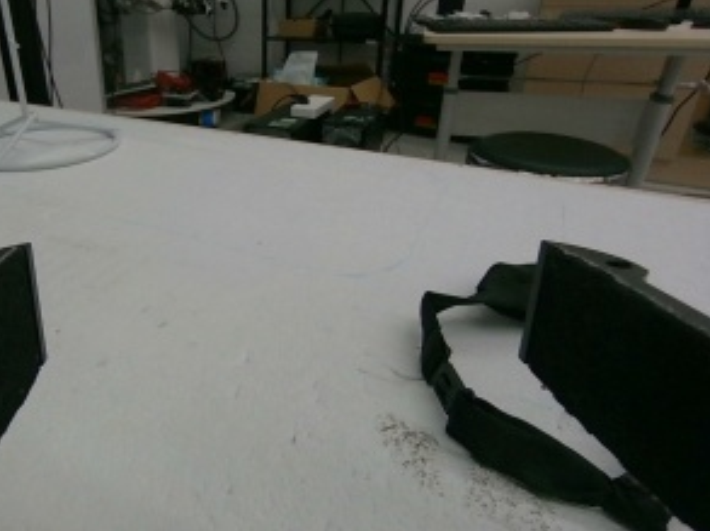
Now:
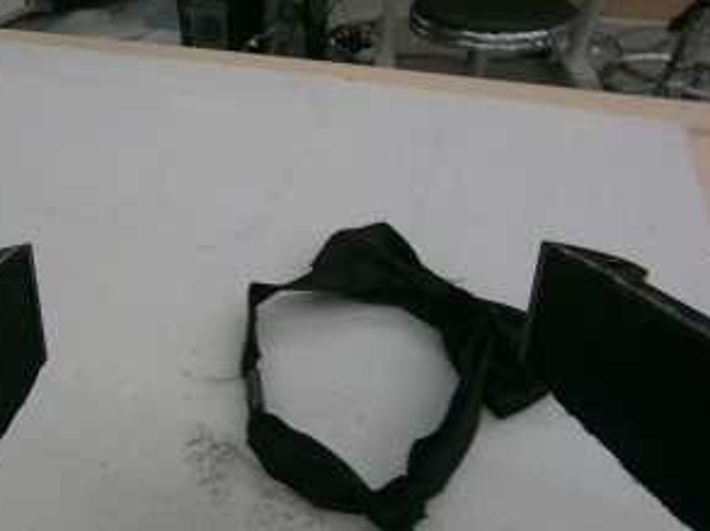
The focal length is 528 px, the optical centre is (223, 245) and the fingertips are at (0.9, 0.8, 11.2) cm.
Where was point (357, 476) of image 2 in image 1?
[590, 463]
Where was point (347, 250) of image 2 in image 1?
[513, 277]
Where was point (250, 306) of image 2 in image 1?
[426, 315]
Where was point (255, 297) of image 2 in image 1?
[430, 307]
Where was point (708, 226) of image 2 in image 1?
out of view
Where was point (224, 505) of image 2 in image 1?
[435, 486]
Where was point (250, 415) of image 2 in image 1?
[445, 407]
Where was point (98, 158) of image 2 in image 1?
[231, 203]
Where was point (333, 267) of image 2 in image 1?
[503, 288]
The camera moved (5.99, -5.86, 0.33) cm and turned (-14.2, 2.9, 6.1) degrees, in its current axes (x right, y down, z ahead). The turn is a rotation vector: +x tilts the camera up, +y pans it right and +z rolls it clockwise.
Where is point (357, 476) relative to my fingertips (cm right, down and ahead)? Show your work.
Match in image 1: (590, 463)
Lens distortion: small
Corrected for the turn = (590, 463) rotated by (14.2, -2.9, -6.1) degrees = (545, 283)
Shift in y = 283 - 476 = -193 px
Pixels from centre = 283 - 245 = 38 px
Depth = (focal length * move down - pixels from centre * move ahead) / shift = (528 * (-5.86) - 38 * 0.33) / (-193) = (-3094.08 - 12.54) / (-193) = -3106.62 / (-193) = 16.1 cm
Right of the camera = (x - centre x) * depth / focal length = (357 - 223) * 16.1 / 528 = 4.1 cm
Down from the camera = (y - centre y) * depth / focal length = (476 - 245) * 16.1 / 528 = 7.0 cm
From the fingertips = (right, down, depth) - fingertips = (4.1, 7.0, 16.1) - (0.9, 0.8, 11.2) = (3.2, 6.2, 4.9) cm
Between the fingers? no
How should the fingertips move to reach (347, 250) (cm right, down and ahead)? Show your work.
Match in image 1: (513, 277)
Lens distortion: small
Corrected for the turn = (513, 277) rotated by (14.2, -2.9, -6.1) degrees = (480, 116)
Shift in y = 116 - 250 = -134 px
Pixels from centre = 116 - 245 = -129 px
Depth = (focal length * move down - pixels from centre * move ahead) / shift = (528 * (-5.86) - (-129) * 0.33) / (-134) = (-3094.08 - (-42.57)) / (-134) = -3051.51 / (-134) = 22.8 cm
Right of the camera = (x - centre x) * depth / focal length = (347 - 223) * 22.8 / 528 = 5.4 cm
Down from the camera = (y - centre y) * depth / focal length = (250 - 245) * 22.8 / 528 = 0.2 cm
From the fingertips = (right, down, depth) - fingertips = (5.4, 0.2, 22.8) - (0.9, 0.8, 11.2) = (4.5, -0.6, 11.6) cm
Between the fingers? no
